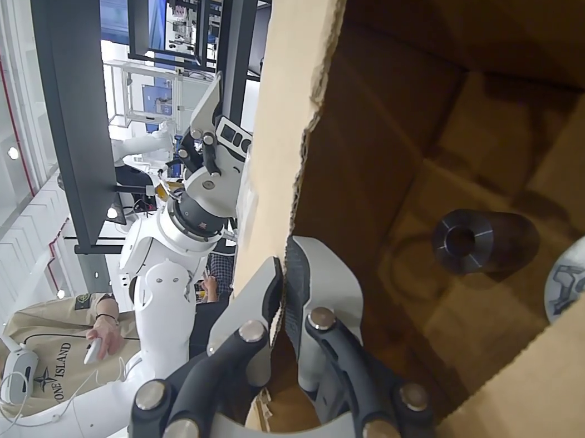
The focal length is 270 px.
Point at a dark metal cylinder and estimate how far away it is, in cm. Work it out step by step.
Location: (470, 241)
Endpoints: (431, 241), (539, 241)
Span in pixels = 539 - 431 = 108 px
Real span ≈ 6.3 cm
Depth = focal length · real span / span in pixels = 270 · 6.3 / 108 = 15.8 cm
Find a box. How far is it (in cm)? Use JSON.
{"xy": [484, 80], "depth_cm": 18.8}
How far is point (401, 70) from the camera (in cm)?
18.6
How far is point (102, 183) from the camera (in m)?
0.719
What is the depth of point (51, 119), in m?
0.467
